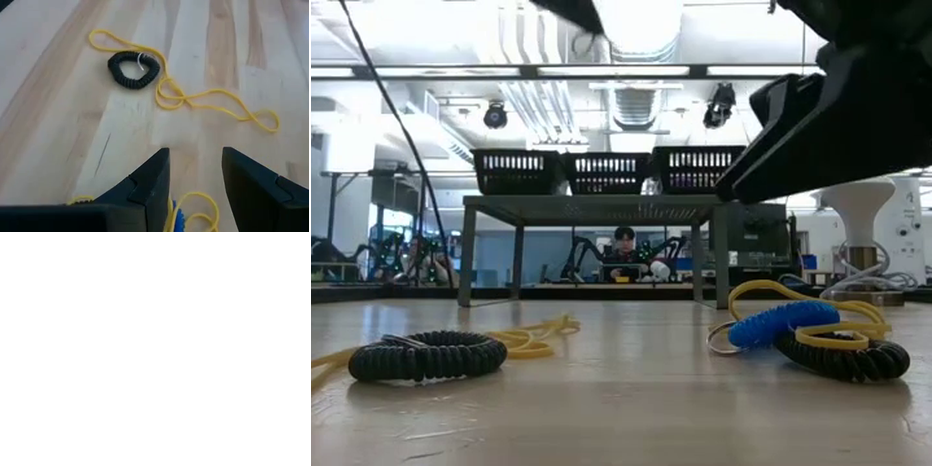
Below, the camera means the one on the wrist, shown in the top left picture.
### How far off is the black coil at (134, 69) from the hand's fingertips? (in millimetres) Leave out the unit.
160

